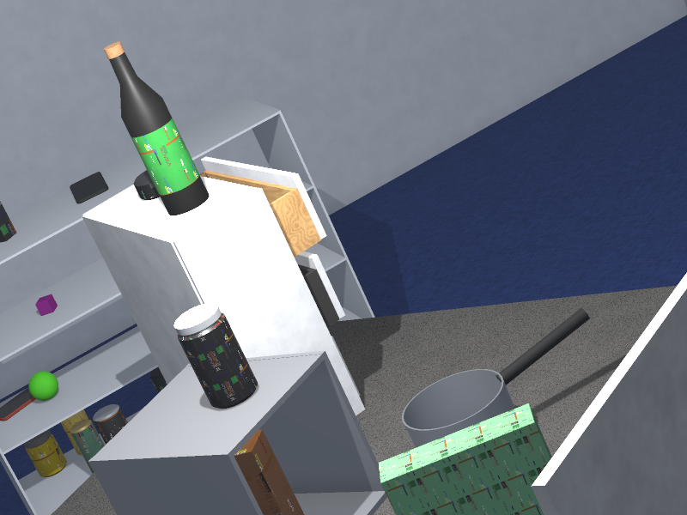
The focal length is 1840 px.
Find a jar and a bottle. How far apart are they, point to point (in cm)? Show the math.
Jar: pixel (215, 355), depth ≈ 270.1 cm
Bottle: pixel (156, 138), depth ≈ 303.6 cm
Difference across the image ≈ 36.2 cm
Depth difference = 303.6 - 270.1 = 33.5 cm
Total distance = √(difference across the image² + depth difference²) = √(36.2² + 33.5²) = 49.3 cm
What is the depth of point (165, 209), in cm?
315.1
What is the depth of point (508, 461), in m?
2.552
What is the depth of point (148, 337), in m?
3.379
